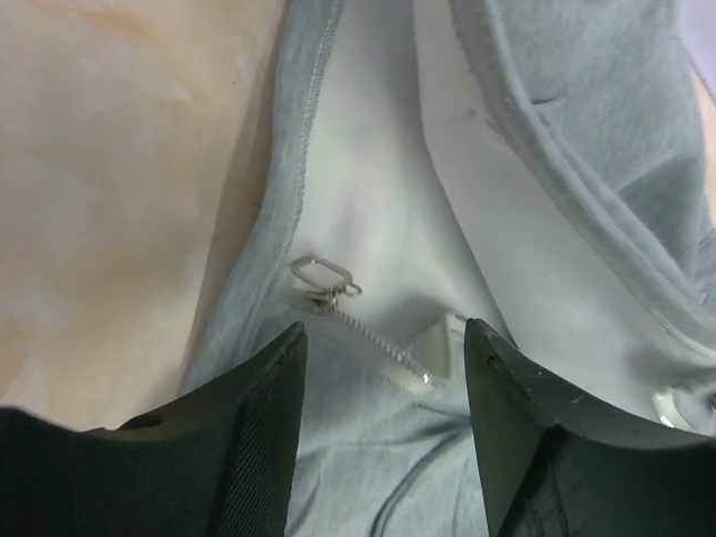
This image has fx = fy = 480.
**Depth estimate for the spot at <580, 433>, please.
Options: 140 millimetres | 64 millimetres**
64 millimetres

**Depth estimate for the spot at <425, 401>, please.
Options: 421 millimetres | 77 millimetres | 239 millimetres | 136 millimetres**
239 millimetres

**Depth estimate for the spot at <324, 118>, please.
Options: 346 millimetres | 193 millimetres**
193 millimetres

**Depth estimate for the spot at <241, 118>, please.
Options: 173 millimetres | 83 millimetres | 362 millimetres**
173 millimetres

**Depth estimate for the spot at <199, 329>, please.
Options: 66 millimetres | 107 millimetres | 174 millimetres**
174 millimetres

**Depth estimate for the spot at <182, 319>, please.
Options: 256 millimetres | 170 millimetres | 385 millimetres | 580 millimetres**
170 millimetres

